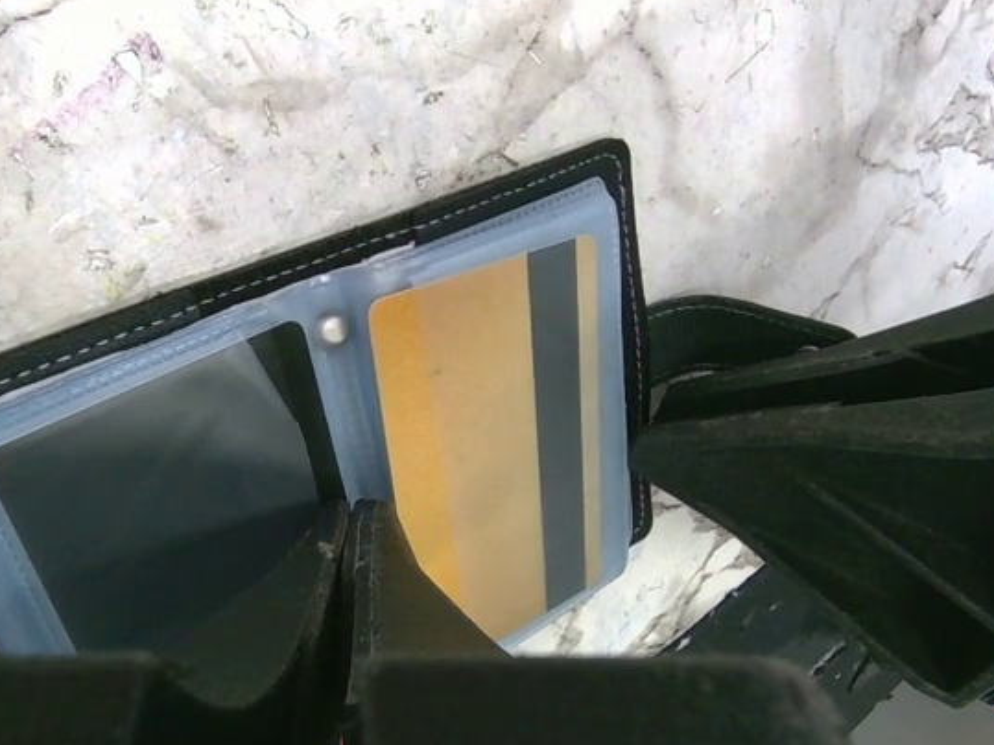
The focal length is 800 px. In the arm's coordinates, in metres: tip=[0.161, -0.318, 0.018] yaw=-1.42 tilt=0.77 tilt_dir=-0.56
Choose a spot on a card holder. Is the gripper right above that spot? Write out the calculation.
Card holder: at (61, 495)
Going straight down, the gripper lands at: (328, 498)
Offset right in the picture ≈ -0.050 m
Offset up in the picture ≈ 0.016 m
Picture right, in the arm's axes = (cos(yaw), sin(yaw)) = (cos(-1.42), sin(-1.42)) = (0.150, -0.989)
Picture up, in the arm's axes = (-sin(yaw), cos(yaw)) = (0.989, 0.150)
Move = offset right × picture right + offset up × picture up = -0.050 × (0.150, -0.989) + 0.016 × (0.989, 0.150) = (0.008, 0.052) m
New position = tip + move = (0.161, -0.318) + (0.008, 0.052) = (0.169, -0.266) m
Length of the move = √(0.008² + 0.052²) = 0.053 m
Lined up (within 0.02 m)? 0.053 ≥ 0.02, so no
